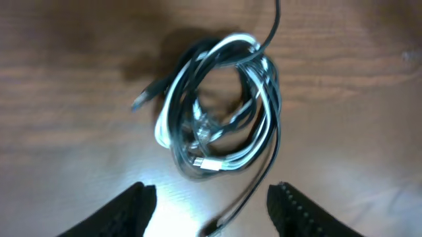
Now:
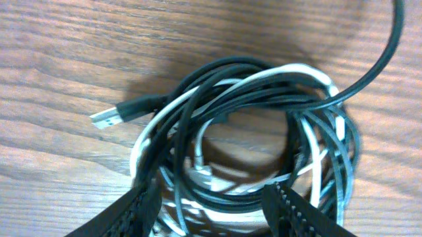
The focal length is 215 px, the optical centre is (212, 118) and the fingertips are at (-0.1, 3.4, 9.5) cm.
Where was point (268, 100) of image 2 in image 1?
[224, 62]
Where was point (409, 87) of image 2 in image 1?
[293, 41]
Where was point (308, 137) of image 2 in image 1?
[251, 77]
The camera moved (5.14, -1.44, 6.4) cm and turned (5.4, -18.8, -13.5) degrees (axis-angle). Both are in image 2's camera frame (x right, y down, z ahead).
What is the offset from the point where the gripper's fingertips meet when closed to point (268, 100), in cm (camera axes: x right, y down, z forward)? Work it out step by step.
Match in image 1: (224, 62)
Lens distortion: small
Corrected for the turn = (224, 62) rotated by (-5.4, 18.8, 13.5) degrees = (309, 93)
Disparity in x = 309 − 268 = 41 px
Pixels from centre = 309 − 212 = 97 px
Depth = (focal length × move right − pixels from centre × move ahead) / disparity = (215 × 5.14 − 97 × 6.4) / 41 = (1105.1 − 620.8) / 41 = 484.3 / 41 = 11.8 cm
Right of the camera = (x − centre x) × depth / focal length = (268 − 212) × 11.8 / 215 = 3.1 cm
Down from the camera = (y − centre y) × depth / focal length = (100 − 118) × 11.8 / 215 = -1.0 cm
From the fingertips = (right, down, depth) − fingertips = (3.1, -1.0, 11.8) − (-0.1, 3.4, 9.5) = (3.2, -4.4, 2.3) cm
Would the fingertips close on that exact spot? no
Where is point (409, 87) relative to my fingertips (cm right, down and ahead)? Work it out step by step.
Match in image 1: (293, 41)
Lens distortion: small
Corrected for the turn = (293, 41) rotated by (-5.4, 18.8, 13.5) degrees = (402, 83)
Disparity in x = 402 − 409 = -7 px, too small to triangulate
Depth ≈ 14.4 cm
Right of the camera = (x − centre x) × depth / focal length = (409 − 212) × 14.4 / 215 = 13.2 cm
Down from the camera = (y − centre y) × depth / focal length = (87 − 118) × 14.4 / 215 = -2.1 cm
From the fingertips = (right, down, depth) − fingertips = (13.2, -2.1, 14.4) − (-0.1, 3.4, 9.5) = (13.3, -5.5, 4.9) cm
Would the fingertips close on that exact spot? no
